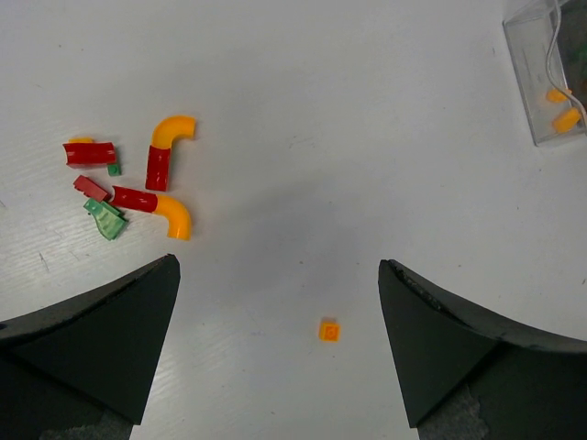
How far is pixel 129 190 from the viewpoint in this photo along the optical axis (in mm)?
280

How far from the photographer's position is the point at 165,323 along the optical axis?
0.133 metres

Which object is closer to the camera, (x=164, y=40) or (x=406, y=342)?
(x=406, y=342)

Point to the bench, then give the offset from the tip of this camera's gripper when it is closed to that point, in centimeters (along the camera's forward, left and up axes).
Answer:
(367, 137), offset (21.2, -8.1, 10.3)

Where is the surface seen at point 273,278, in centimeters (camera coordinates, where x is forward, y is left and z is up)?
(33.3, 1.7, -5.2)

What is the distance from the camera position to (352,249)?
35.6 cm

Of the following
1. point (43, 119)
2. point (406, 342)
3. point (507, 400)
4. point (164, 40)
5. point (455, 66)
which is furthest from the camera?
point (455, 66)

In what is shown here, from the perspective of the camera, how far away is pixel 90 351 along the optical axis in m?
0.086

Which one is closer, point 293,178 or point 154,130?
point 154,130

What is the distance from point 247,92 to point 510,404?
0.314 meters

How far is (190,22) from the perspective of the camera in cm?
31.2

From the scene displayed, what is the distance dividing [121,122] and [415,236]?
0.300m

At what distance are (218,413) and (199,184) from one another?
0.205 m

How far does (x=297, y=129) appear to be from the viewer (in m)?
0.340

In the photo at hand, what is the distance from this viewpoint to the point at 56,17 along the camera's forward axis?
11.11 inches

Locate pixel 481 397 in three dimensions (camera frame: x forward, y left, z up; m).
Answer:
(0.070, -0.037, -0.034)

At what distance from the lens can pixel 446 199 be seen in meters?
0.389

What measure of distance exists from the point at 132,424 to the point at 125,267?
20.8cm

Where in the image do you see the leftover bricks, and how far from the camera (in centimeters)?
[137, 200], 28.1 centimeters
